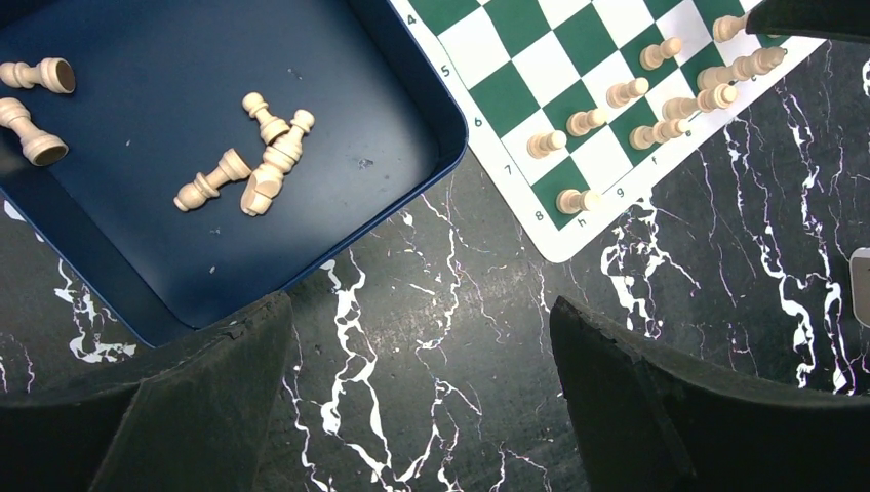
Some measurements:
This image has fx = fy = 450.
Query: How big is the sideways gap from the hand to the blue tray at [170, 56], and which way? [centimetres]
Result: Approximately 13.6 centimetres to the left.
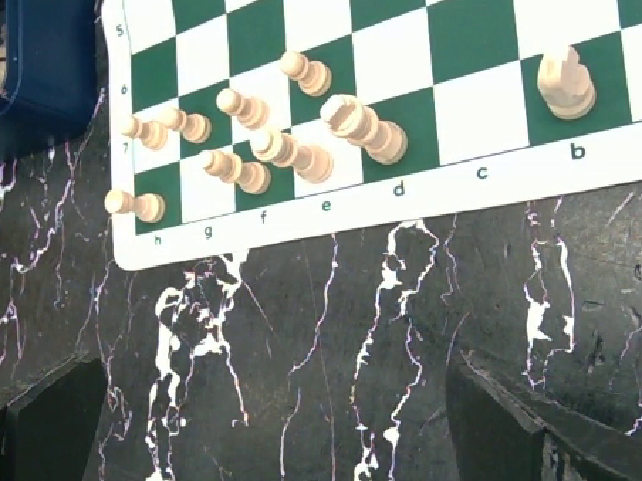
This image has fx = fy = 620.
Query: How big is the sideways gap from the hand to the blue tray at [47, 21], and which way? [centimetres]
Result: Approximately 14.0 centimetres to the left.
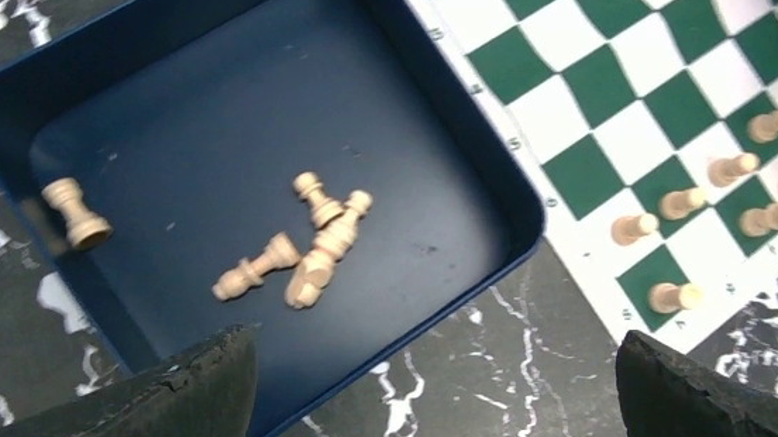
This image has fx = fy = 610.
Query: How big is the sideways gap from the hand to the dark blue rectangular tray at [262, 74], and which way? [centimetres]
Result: Approximately 9.0 centimetres to the left.
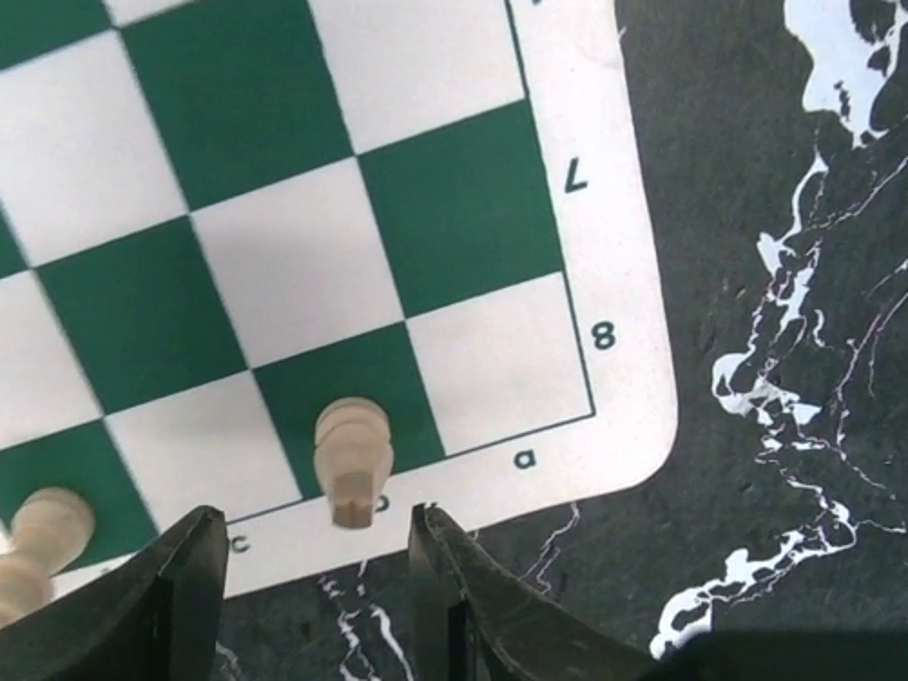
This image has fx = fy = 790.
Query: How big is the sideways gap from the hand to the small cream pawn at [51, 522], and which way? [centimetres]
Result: Approximately 6.3 centimetres to the left.
